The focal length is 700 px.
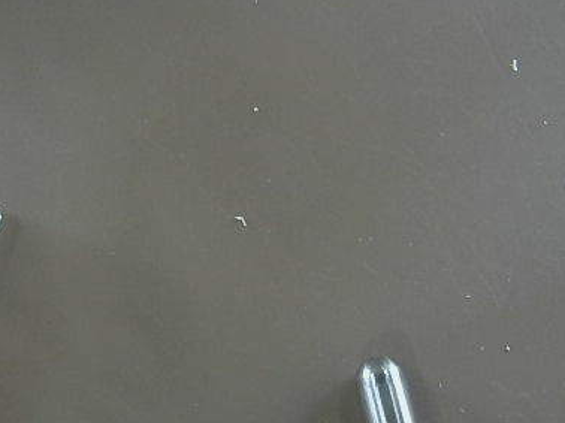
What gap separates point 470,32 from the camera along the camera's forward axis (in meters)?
0.395

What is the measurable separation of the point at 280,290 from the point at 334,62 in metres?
0.133

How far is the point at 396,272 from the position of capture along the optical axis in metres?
0.363

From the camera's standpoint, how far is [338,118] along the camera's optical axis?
38.3cm

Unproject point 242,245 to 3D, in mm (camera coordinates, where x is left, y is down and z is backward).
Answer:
(21, 18, -366)

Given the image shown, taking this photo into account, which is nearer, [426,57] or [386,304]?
[386,304]

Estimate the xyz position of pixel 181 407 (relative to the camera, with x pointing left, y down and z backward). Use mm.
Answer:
(50, 97, -347)

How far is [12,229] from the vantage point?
367 millimetres

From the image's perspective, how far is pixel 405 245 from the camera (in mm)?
366

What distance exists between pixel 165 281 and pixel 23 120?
4.83 inches

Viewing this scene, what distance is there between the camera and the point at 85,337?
354 mm

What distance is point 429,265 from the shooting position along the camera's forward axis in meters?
0.364

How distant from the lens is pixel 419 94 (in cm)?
38.7

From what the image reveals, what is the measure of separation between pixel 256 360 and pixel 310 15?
19.6cm

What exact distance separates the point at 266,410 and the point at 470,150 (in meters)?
0.173

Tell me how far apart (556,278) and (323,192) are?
127 mm

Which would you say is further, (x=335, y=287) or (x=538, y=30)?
(x=538, y=30)

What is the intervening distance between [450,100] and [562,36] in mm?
76

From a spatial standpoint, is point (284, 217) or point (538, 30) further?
point (538, 30)

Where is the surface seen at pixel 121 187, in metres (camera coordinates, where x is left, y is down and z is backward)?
(0.087, -0.013, -0.373)

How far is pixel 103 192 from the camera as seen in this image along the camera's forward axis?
37.2 cm
